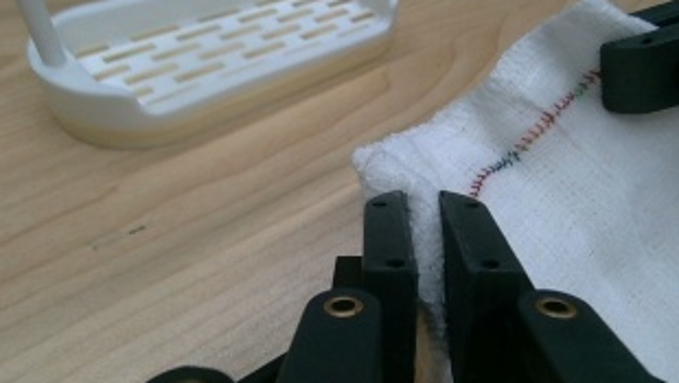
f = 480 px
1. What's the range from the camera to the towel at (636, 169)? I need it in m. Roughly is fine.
0.14 meters
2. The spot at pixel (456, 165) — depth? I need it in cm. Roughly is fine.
12 centimeters
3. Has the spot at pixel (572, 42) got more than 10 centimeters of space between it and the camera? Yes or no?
yes
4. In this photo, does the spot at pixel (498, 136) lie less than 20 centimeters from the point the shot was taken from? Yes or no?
yes
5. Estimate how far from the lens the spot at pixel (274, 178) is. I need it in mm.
183 millimeters
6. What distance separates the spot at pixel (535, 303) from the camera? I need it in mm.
68 millimeters
